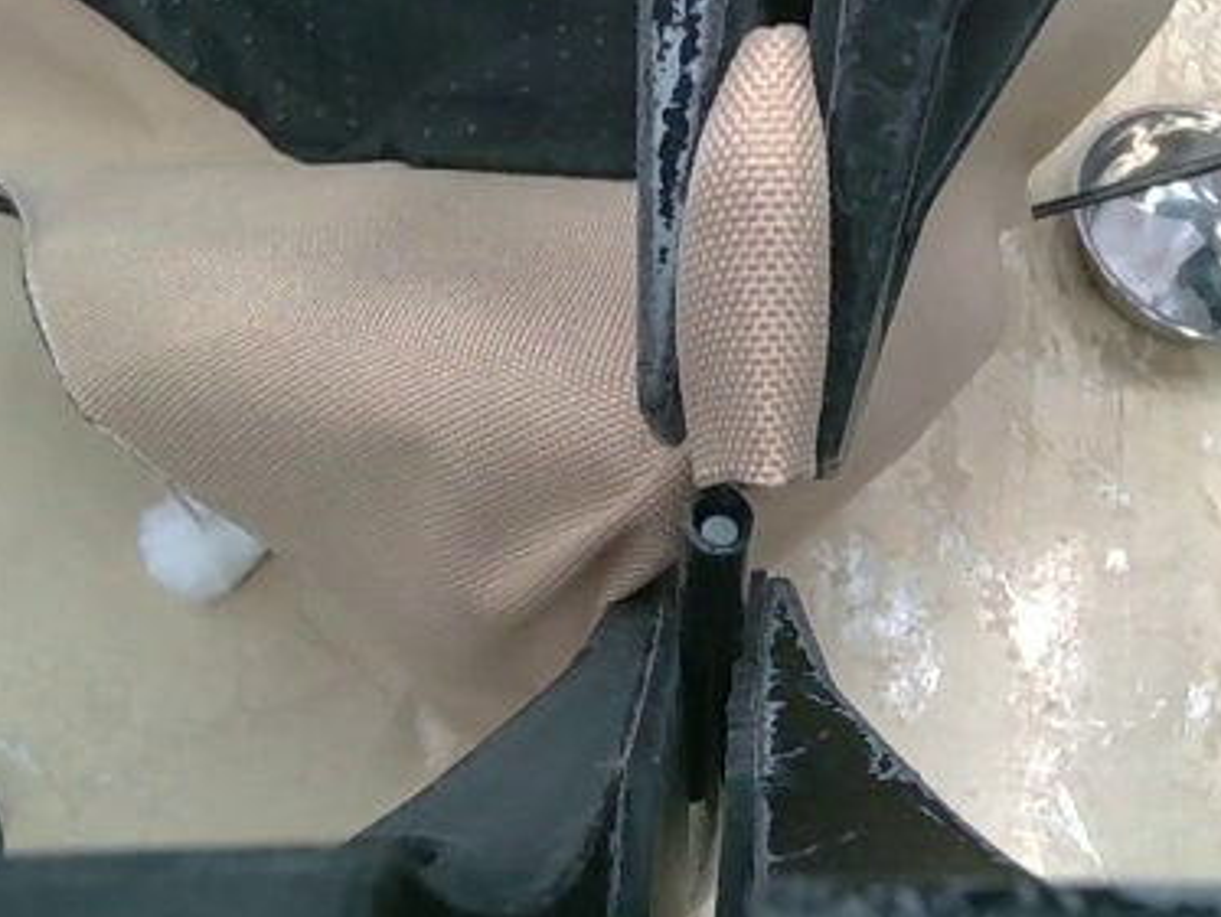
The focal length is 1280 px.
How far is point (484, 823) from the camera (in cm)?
7.7
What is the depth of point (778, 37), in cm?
8.8
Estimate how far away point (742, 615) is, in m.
0.12
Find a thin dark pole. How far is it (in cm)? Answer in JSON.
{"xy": [706, 523], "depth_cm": 11.2}
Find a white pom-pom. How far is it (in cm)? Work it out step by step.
Location: (200, 553)
Endpoints: (140, 516), (241, 583)
Size in pixels = √((241 − 140)² + (583 − 516)²) = 121 px
Actual size ≈ 4.3 cm
Depth = focal length × actual size ÷ size in pixels = 1280 × 4.3 ÷ 121 = 45.5 cm
